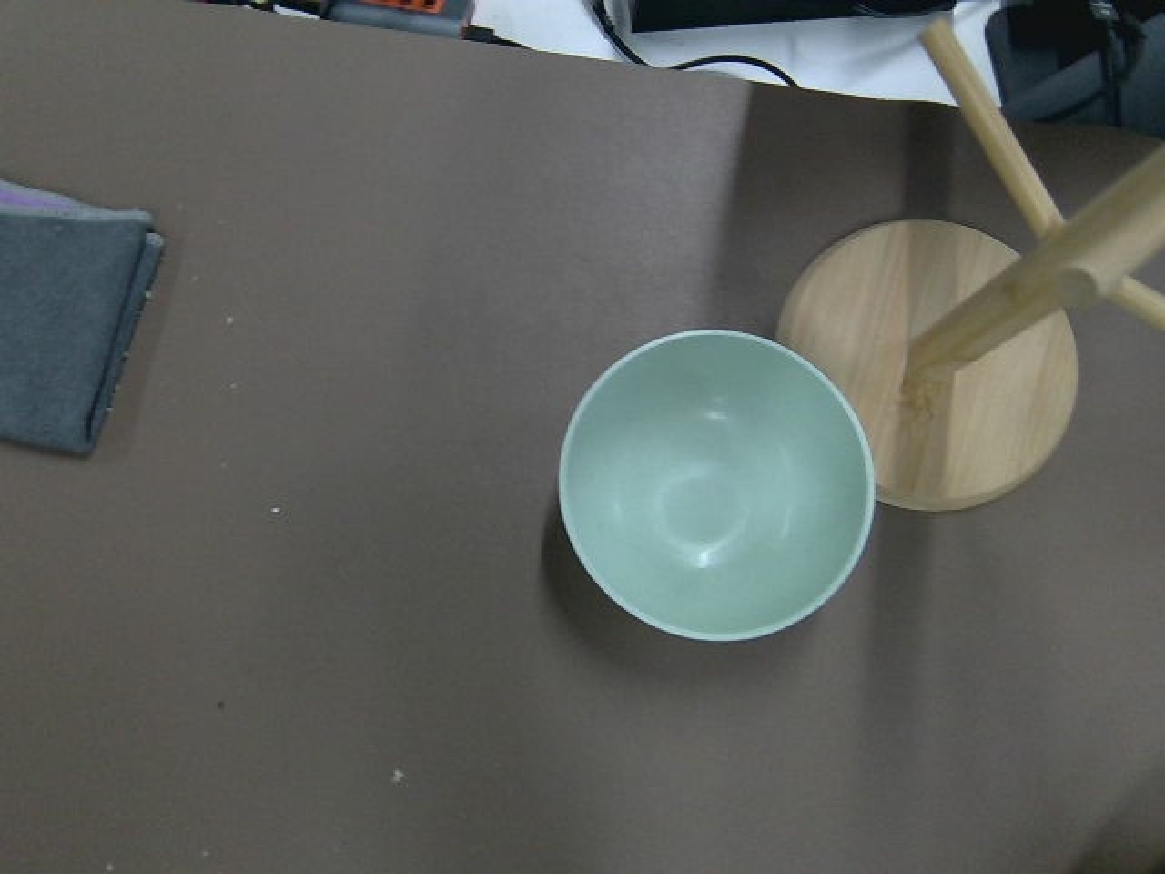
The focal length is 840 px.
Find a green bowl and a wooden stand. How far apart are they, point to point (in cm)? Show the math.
Green bowl: at (718, 468), depth ≈ 40.8 cm
Wooden stand: at (940, 328), depth ≈ 38.0 cm
Gap across the image ≈ 11.6 cm
Depth gap = 40.8 - 38.0 = 2.8 cm
Distance = √(gap across the image² + depth gap²) = √(11.6² + 2.8²) = 11.9 cm
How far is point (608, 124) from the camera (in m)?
0.459
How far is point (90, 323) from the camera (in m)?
0.417
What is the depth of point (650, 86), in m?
0.464
